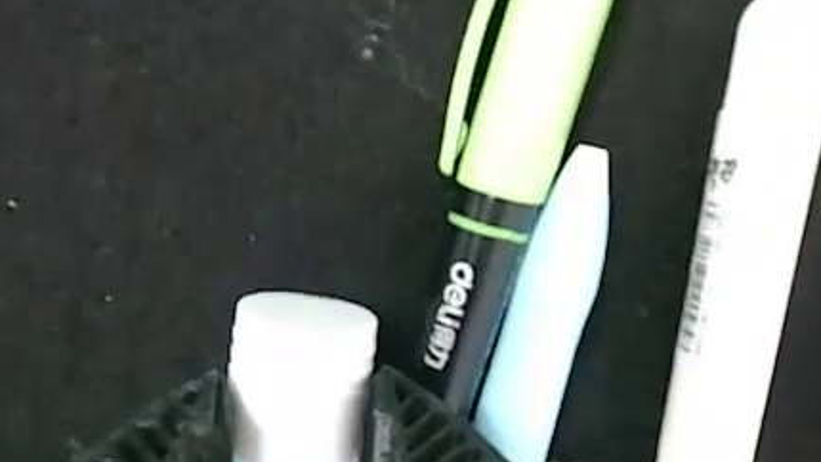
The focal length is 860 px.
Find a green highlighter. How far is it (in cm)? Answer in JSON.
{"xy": [533, 73], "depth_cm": 11.7}
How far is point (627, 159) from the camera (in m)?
0.126
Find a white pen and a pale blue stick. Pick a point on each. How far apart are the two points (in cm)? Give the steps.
White pen: at (753, 209), depth ~ 11.9 cm
Pale blue stick: at (541, 321), depth ~ 12.8 cm
Difference in the image plane ~ 3.1 cm
Depth difference = 12.8 - 11.9 = 0.9 cm
Straight-line distance = sqrt(difference in the image plane**2 + depth difference**2) = sqrt(3.1**2 + 0.9**2) = 3.2 cm
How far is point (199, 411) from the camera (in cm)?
12.1
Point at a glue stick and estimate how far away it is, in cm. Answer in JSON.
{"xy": [293, 417], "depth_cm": 12.1}
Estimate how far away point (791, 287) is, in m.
0.129
